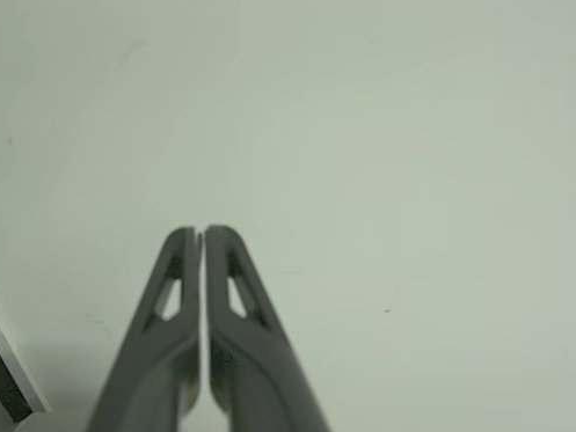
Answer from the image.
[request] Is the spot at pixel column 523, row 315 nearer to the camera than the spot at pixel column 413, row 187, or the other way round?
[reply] the spot at pixel column 413, row 187
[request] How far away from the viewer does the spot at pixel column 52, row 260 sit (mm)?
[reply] 701 millimeters
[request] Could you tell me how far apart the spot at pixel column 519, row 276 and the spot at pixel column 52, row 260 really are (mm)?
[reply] 589 millimeters
